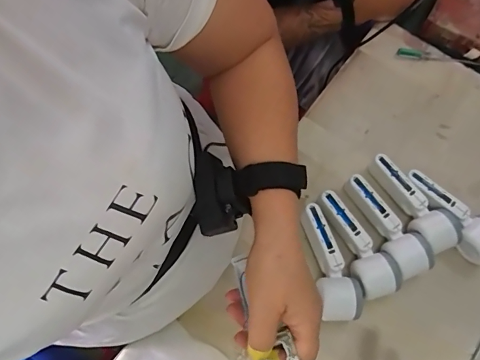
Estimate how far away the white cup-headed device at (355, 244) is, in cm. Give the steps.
Edge pixels: (329, 190), (382, 296)
Real span ≈ 17.8 cm
Span in pixels = sqrt((382 - 329)^2 + (296 - 190)^2) = 119 px
Focal length ≈ 410 px
Depth = focal length * real span / span in pixels = 410 * 17.8 / 119 = 61.3 cm
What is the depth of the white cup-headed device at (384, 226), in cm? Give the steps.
Edge pixels: (353, 175), (422, 272)
Real span ≈ 18.1 cm
Span in pixels = sqrt((422 - 353)^2 + (272 - 175)^2) = 119 px
Depth = focal length * real span / span in pixels = 410 * 18.1 / 119 = 62.4 cm
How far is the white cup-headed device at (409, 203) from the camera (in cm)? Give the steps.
Edge pixels: (369, 166), (455, 245)
Real span ≈ 17.9 cm
Span in pixels = sqrt((455 - 369)^2 + (245 - 166)^2) = 117 px
Depth = focal length * real span / span in pixels = 410 * 17.9 / 117 = 62.7 cm
